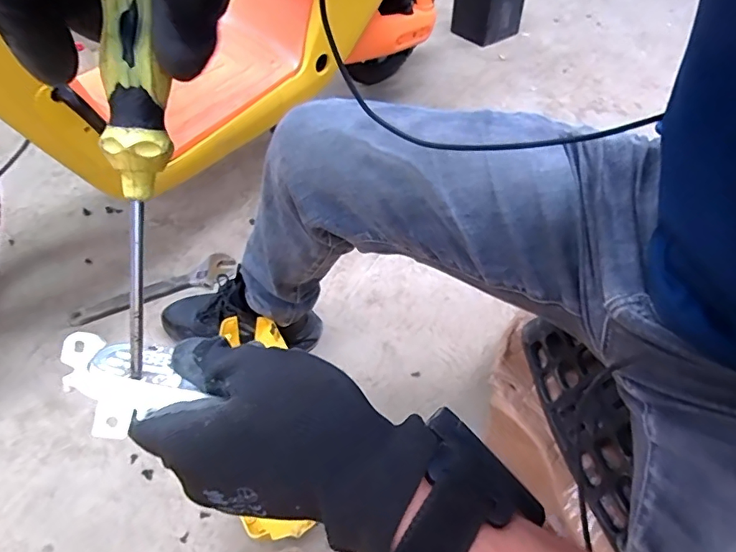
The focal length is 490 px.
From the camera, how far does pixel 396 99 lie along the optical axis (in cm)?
142.1

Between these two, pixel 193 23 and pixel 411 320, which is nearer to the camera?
pixel 193 23

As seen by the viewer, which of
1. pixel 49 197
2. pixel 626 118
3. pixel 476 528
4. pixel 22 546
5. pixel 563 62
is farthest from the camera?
pixel 563 62

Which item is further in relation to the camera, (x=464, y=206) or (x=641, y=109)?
(x=641, y=109)

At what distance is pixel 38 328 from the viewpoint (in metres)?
0.881

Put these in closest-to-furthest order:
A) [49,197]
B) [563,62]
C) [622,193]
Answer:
[622,193], [49,197], [563,62]

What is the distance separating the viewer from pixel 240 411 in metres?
0.207

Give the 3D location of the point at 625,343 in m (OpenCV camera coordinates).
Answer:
(0.203, 0.053, 0.382)

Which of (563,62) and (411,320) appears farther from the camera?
(563,62)

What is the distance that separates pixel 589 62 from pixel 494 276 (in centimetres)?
140.2

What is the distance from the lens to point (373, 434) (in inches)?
7.81

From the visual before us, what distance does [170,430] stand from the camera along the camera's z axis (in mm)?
213

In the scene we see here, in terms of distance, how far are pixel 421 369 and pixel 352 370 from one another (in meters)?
0.115

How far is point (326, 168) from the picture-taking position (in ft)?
1.453

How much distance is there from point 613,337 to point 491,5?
1.447 metres

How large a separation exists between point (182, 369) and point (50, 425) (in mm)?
685

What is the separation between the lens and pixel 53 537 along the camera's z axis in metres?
0.664

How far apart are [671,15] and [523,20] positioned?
508mm

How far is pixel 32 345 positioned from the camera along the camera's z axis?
85.8cm

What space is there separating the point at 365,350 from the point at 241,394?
0.633 meters

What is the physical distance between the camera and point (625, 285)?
0.367 meters

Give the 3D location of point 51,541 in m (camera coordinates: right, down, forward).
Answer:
(-0.416, 0.349, 0.662)

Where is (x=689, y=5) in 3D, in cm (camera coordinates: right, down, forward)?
(112.0, -94.0, 165.5)
